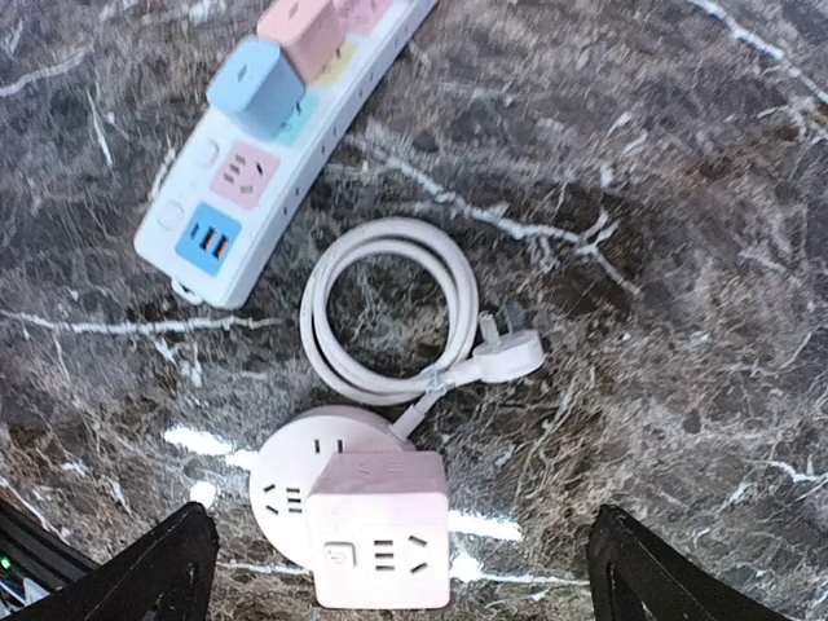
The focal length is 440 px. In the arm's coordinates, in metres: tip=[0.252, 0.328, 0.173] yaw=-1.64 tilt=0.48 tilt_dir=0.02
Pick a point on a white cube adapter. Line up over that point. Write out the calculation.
White cube adapter: at (378, 505)
Where the gripper would land: (417, 416)
Error right in the picture ≈ -0.014 m
Error up in the picture ≈ -0.023 m
Picture right, in the arm's axes = (cos(yaw), sin(yaw)) = (cos(-1.64), sin(-1.64)) = (-0.069, -0.998)
Picture up, in the arm's axes = (-sin(yaw), cos(yaw)) = (0.998, -0.069)
Move = error right · picture right + error up · picture up = -0.014 · (-0.069, -0.998) + (-0.023) · (0.998, -0.069) = (-0.022, 0.016) m
New position = tip + move = (0.252, 0.328) + (-0.022, 0.016) = (0.230, 0.344) m
Distance to move = √((-0.022)² + 0.016²) = 0.027 m
Lined up before moving (within 0.02 m)? 0.027 ≥ 0.02, so no
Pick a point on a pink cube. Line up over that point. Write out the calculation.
Pink cube: at (308, 29)
Where the gripper would land: (417, 416)
Error right in the picture ≈ -0.052 m
Error up in the picture ≈ 0.198 m
Picture right, in the arm's axes = (cos(yaw), sin(yaw)) = (cos(-1.64), sin(-1.64)) = (-0.069, -0.998)
Picture up, in the arm's axes = (-sin(yaw), cos(yaw)) = (0.998, -0.069)
Move = error right · picture right + error up · picture up = -0.052 · (-0.069, -0.998) + 0.198 · (0.998, -0.069) = (0.201, 0.038) m
New position = tip + move = (0.252, 0.328) + (0.201, 0.038) = (0.453, 0.366) m
Distance to move = √(0.201² + 0.038²) = 0.205 m
Lined up before moving (within 0.02 m)? 0.205 ≥ 0.02, so no
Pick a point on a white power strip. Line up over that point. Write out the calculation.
White power strip: at (251, 220)
Where the gripper would land: (417, 416)
Error right in the picture ≈ -0.090 m
Error up in the picture ≈ 0.107 m
Picture right, in the arm's axes = (cos(yaw), sin(yaw)) = (cos(-1.64), sin(-1.64)) = (-0.069, -0.998)
Picture up, in the arm's axes = (-sin(yaw), cos(yaw)) = (0.998, -0.069)
Move = error right · picture right + error up · picture up = -0.090 · (-0.069, -0.998) + 0.107 · (0.998, -0.069) = (0.113, 0.082) m
New position = tip + move = (0.252, 0.328) + (0.113, 0.082) = (0.365, 0.410) m
Distance to move = √(0.113² + 0.082²) = 0.140 m
Lined up before moving (within 0.02 m)? 0.140 ≥ 0.02, so no
